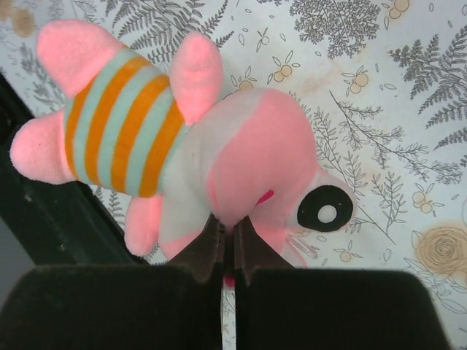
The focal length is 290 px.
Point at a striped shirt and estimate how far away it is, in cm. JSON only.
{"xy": [125, 129], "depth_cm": 15.2}
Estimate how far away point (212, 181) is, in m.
0.124
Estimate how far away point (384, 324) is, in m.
0.030
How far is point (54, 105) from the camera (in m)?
0.310
